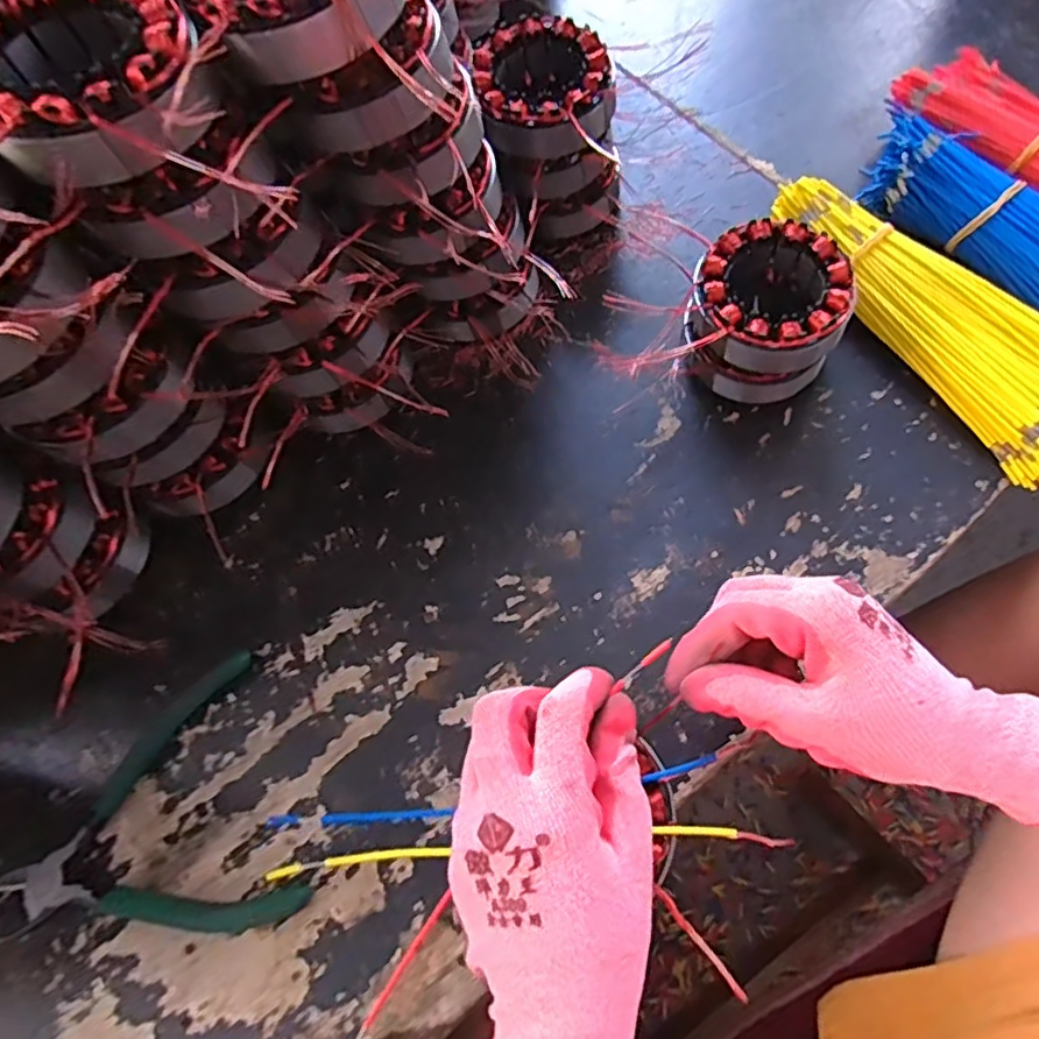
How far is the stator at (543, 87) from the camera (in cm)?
41.4
